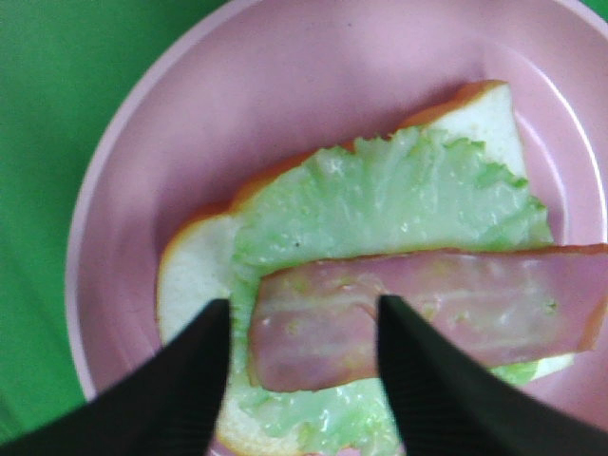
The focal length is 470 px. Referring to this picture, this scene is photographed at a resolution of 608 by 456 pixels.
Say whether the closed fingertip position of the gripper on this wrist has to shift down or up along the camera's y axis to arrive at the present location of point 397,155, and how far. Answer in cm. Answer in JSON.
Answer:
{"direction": "up", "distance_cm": 4.7}

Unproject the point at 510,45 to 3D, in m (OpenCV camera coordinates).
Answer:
(0.068, -0.053, 0.155)

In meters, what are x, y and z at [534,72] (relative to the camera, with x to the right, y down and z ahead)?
(0.078, -0.045, 0.159)

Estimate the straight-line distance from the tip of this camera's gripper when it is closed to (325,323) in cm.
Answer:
2.7

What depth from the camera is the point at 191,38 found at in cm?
12.5

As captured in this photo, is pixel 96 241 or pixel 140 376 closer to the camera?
pixel 140 376

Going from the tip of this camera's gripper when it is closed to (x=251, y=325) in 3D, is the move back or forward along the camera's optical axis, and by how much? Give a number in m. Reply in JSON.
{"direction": "forward", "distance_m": 0.023}

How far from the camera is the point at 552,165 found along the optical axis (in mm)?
174

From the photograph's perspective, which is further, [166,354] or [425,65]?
[425,65]

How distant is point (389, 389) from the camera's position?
0.367 feet

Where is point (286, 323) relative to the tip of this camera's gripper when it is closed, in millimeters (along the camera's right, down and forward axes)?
(-5, 4, 23)

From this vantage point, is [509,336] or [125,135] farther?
[509,336]

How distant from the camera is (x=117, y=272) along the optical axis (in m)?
0.145

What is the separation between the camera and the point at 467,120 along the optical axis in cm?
14.8

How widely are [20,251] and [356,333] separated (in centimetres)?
11.6

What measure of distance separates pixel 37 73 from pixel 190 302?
3.39 inches

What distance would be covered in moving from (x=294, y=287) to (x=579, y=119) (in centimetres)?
11.7

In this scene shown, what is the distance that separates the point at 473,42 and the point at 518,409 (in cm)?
12.2

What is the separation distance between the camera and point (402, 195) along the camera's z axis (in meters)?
0.145

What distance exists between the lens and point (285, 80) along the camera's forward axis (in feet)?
0.497

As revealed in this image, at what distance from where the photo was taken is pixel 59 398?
0.570ft

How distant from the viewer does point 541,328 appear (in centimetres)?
15.9

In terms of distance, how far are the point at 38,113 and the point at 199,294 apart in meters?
0.077

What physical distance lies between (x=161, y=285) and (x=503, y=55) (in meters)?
0.134

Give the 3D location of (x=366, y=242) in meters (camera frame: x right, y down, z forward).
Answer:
(0.020, 0.011, 0.146)

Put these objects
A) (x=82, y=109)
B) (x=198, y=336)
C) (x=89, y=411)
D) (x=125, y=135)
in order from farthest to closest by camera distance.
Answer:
(x=82, y=109), (x=125, y=135), (x=198, y=336), (x=89, y=411)

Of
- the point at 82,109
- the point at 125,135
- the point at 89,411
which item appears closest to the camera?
the point at 89,411
